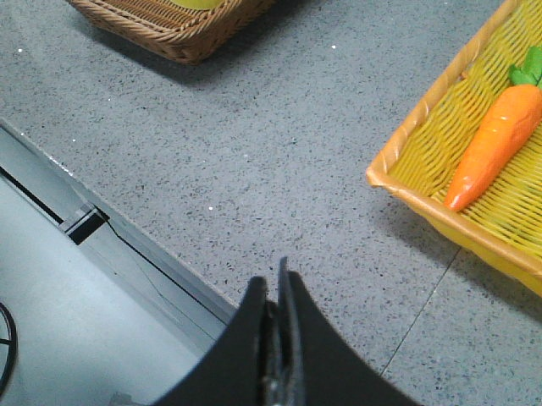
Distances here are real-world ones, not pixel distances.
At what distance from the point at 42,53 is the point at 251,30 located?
0.245 m

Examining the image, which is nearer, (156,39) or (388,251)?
(388,251)

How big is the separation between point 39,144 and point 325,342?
1.333 ft

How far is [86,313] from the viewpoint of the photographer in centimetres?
120.2

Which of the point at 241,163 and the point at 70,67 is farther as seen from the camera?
the point at 70,67

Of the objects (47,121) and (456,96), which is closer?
(456,96)

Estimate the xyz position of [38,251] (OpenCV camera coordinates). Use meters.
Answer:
(-0.730, 0.186, 1.335)

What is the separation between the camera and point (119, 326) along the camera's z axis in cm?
117.2

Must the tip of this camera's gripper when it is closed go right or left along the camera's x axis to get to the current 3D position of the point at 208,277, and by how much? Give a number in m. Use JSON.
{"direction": "left", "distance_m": 0.048}

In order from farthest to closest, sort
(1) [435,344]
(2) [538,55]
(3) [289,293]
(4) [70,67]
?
(4) [70,67] > (2) [538,55] > (1) [435,344] > (3) [289,293]

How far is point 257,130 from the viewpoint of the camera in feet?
1.306

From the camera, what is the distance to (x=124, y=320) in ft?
3.873

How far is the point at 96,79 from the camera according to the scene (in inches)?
17.98

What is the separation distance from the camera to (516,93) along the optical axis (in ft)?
1.126

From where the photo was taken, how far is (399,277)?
0.998ft

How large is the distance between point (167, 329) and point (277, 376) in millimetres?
1140

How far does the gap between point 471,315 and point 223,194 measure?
0.207 metres

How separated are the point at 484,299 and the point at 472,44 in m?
0.211

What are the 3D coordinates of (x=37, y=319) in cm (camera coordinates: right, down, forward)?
(-66.1, 36.1, 120.5)

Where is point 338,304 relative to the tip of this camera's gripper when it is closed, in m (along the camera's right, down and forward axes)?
(0.046, 0.047, 0.179)

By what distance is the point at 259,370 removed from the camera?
2.83 inches

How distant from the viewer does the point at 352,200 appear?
345 mm

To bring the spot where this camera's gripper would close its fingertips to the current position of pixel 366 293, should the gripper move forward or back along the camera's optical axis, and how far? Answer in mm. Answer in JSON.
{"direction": "forward", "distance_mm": 182}

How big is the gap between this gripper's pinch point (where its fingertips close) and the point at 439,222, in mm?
174

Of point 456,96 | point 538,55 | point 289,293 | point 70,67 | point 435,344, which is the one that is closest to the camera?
point 289,293

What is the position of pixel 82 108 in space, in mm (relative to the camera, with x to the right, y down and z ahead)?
(-190, -87, 431)

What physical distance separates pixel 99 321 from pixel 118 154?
0.949 metres
